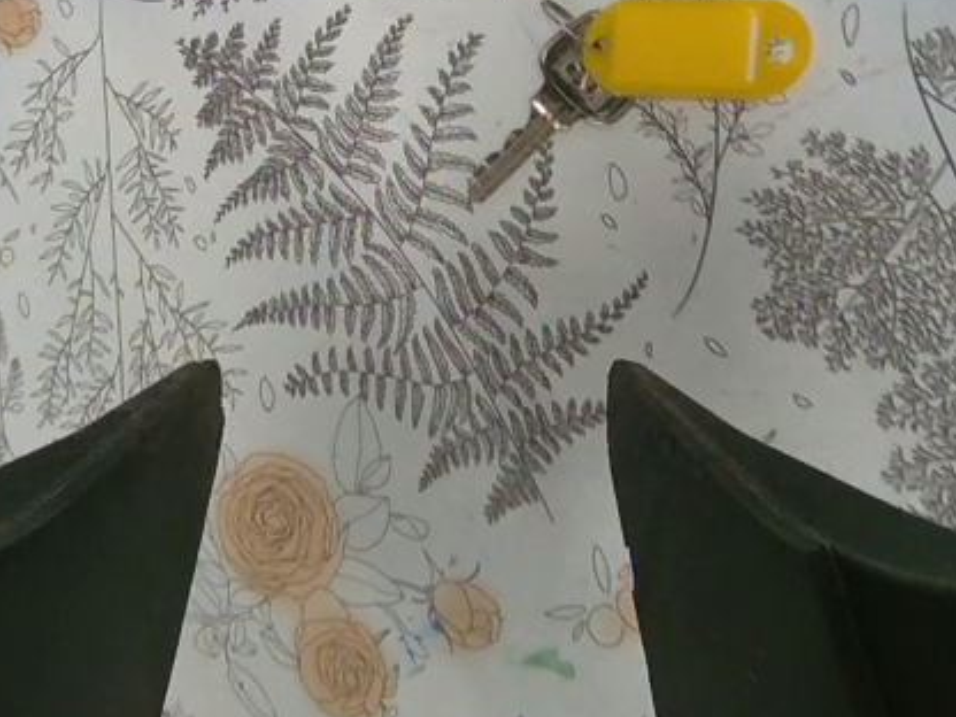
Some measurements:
[request] If the gripper closed right now aiming at the yellow tag located at (651,47), on which side of the yellow tag located at (651,47), from the camera's view, would the gripper close, right or left?
(1) right (2) left
[reply] 2
[request] If the robot was trying to centre the yellow tag located at (651,47), did its aim overshoot to the left?
(1) no (2) yes
[reply] 2
